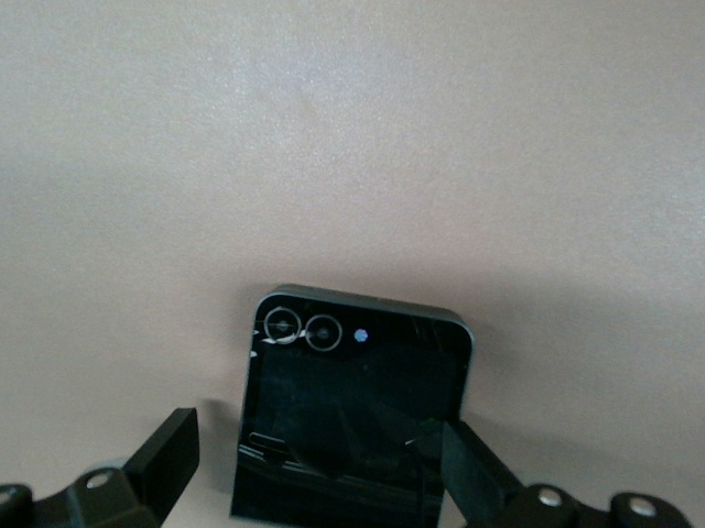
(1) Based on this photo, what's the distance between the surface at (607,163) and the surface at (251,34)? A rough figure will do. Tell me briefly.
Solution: Best guess: 125 millimeters.
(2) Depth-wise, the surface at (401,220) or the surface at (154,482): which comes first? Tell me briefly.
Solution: The surface at (154,482) is closer.
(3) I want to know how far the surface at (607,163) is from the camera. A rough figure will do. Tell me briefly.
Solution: 139 millimeters from the camera.
